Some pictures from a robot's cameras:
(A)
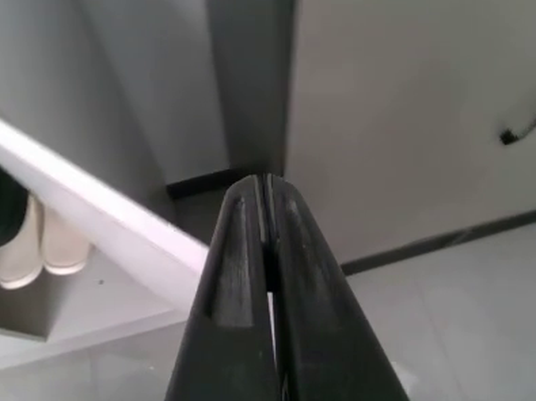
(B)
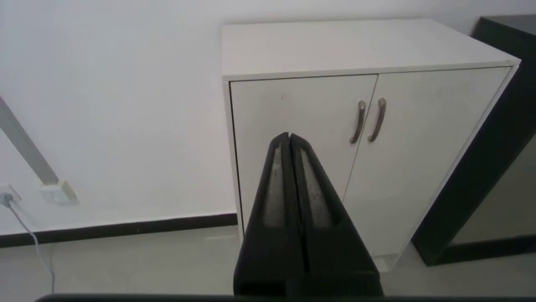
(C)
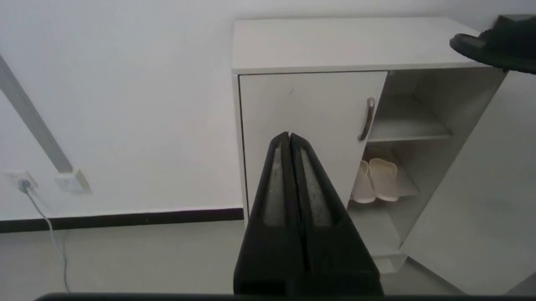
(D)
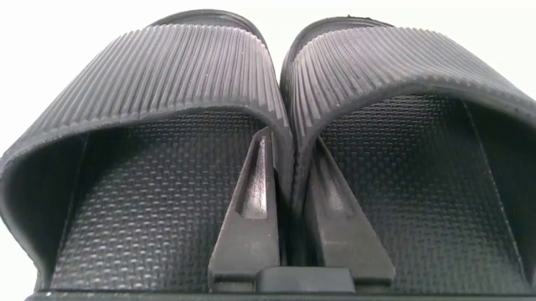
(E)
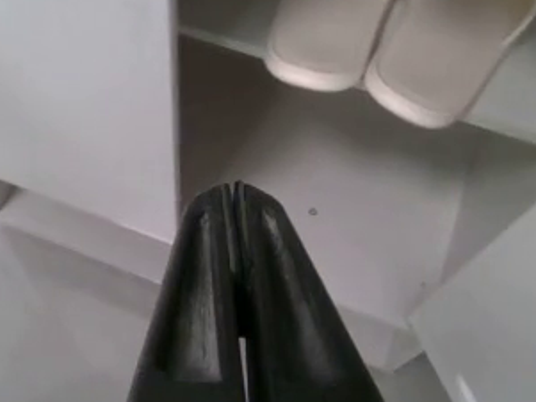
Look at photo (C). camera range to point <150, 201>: 113 cm
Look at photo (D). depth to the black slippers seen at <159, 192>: 12 cm
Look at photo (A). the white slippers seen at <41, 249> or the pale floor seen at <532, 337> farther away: the pale floor
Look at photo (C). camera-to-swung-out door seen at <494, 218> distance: 71 cm
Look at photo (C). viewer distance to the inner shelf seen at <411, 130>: 75 cm
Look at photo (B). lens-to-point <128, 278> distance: 106 cm
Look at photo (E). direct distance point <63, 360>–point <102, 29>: 52 cm
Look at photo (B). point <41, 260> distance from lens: 110 cm
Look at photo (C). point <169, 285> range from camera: 104 cm
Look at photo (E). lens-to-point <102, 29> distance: 37 cm
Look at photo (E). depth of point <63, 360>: 75 cm
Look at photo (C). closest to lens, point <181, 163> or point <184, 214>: point <181, 163>
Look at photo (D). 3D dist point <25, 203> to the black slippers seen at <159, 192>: 5 cm
